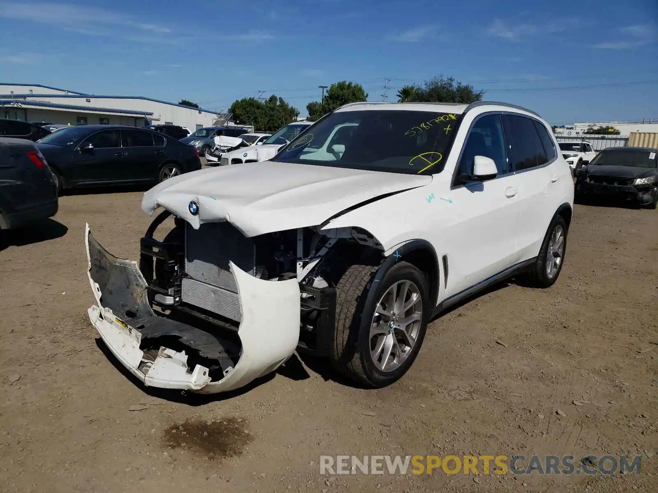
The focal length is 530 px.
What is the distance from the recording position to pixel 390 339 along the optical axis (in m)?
3.64

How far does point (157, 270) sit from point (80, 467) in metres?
1.58

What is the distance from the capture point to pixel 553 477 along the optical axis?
2906 mm

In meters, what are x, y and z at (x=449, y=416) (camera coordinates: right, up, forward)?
(0.77, -1.09, 3.42)

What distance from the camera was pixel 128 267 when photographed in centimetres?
402

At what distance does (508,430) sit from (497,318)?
6.68ft

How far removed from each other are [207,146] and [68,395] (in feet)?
80.7

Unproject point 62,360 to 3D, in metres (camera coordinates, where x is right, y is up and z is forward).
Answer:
(-1.97, -0.84, 3.94)

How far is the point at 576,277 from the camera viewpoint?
6801mm

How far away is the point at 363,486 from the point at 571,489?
1.10 meters

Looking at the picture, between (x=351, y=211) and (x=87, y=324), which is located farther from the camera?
(x=87, y=324)

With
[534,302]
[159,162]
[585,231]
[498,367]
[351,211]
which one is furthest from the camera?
[159,162]

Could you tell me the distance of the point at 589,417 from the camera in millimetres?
3494

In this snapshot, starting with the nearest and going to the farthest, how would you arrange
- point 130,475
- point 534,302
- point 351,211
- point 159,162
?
point 130,475, point 351,211, point 534,302, point 159,162

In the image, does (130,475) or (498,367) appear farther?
(498,367)

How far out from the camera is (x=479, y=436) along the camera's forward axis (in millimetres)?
3221

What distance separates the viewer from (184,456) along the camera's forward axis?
290cm

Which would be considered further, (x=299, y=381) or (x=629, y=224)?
(x=629, y=224)

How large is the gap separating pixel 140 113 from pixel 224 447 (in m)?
53.7

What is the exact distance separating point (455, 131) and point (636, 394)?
2345 millimetres

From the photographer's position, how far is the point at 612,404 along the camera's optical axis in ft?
12.0

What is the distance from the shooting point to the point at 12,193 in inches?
263

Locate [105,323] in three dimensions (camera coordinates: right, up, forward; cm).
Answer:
(-150, -52, 358)
